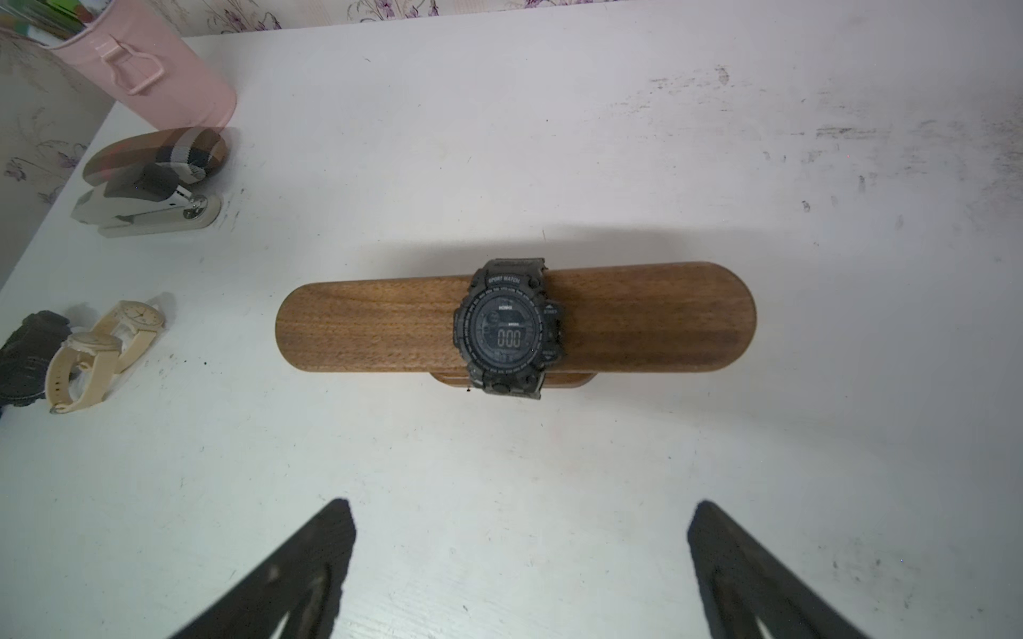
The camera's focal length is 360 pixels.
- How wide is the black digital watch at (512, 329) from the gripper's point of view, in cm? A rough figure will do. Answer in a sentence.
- The black digital watch at (512, 329) has a width of 5 cm.
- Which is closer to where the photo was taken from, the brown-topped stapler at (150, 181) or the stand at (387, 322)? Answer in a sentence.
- Weighing the brown-topped stapler at (150, 181) against the stand at (387, 322) for camera distance, the nearer is the stand.
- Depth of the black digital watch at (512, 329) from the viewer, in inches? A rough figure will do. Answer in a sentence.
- From the viewpoint of this photo, the black digital watch at (512, 329) is 7 in away.
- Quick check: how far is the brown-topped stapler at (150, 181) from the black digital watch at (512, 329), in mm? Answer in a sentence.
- The actual distance between the brown-topped stapler at (150, 181) and the black digital watch at (512, 329) is close to 390 mm.
